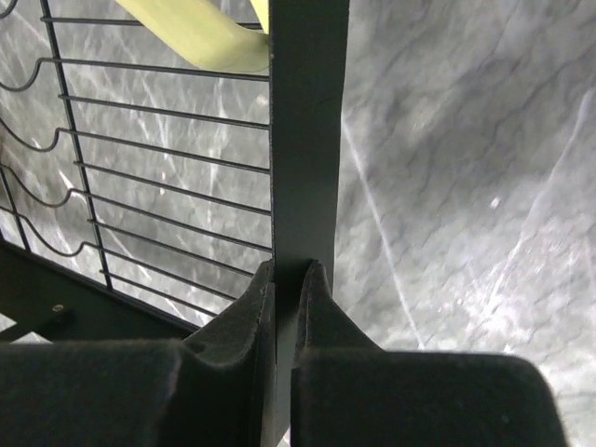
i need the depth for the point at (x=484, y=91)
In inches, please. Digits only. 5.5
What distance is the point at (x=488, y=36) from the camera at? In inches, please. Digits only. 5.2
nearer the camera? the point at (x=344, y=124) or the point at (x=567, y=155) point at (x=567, y=155)
